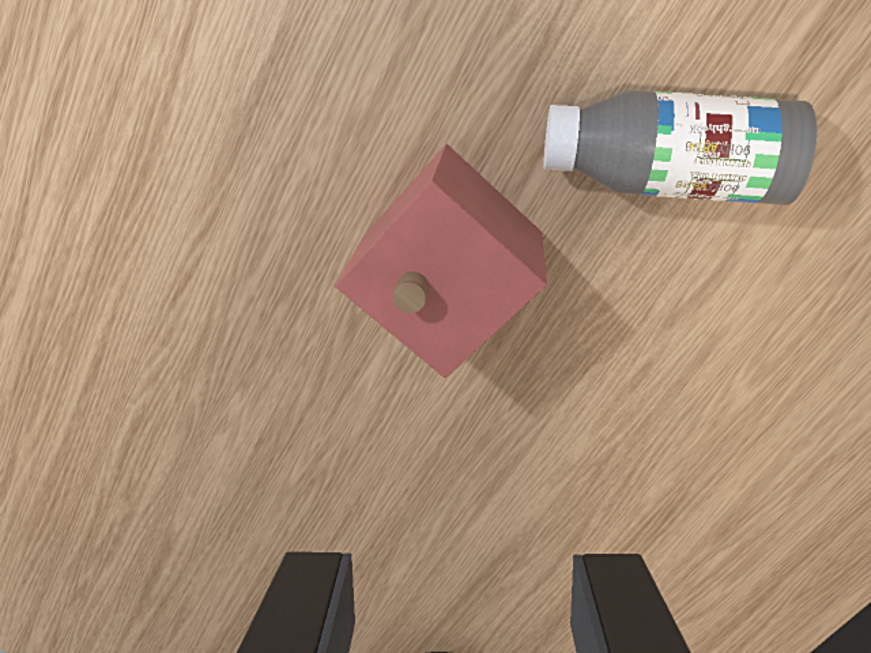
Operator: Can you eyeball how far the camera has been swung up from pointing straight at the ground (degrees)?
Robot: 26°
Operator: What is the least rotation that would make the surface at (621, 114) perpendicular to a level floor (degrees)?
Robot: 39°
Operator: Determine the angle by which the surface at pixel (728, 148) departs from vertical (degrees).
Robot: 78°
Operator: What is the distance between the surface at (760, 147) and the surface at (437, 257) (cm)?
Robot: 15 centimetres
